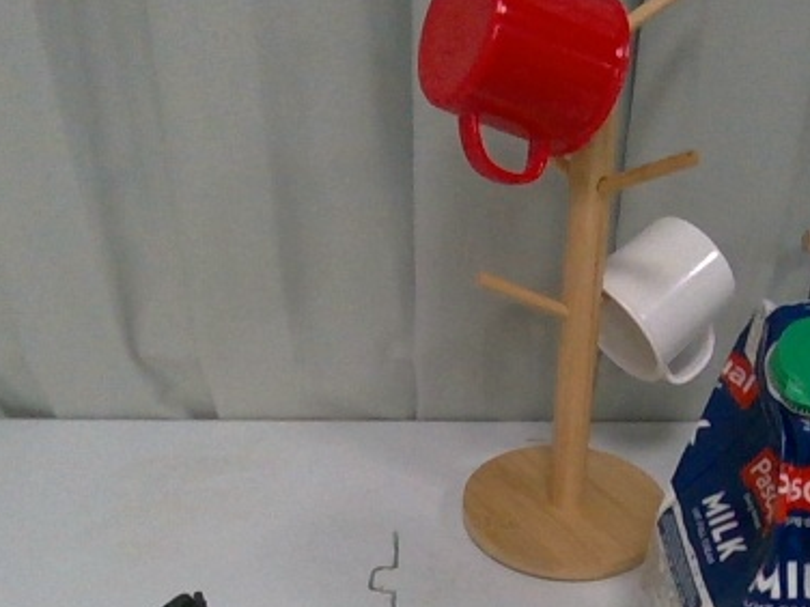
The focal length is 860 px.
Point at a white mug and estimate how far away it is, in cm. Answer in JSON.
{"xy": [668, 280], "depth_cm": 44.8}
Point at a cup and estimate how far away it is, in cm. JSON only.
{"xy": [524, 52], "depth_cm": 33.6}
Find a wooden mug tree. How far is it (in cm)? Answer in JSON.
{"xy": [563, 511], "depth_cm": 50.9}
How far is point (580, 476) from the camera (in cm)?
50.2
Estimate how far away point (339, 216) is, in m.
0.510
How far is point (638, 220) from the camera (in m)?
0.511
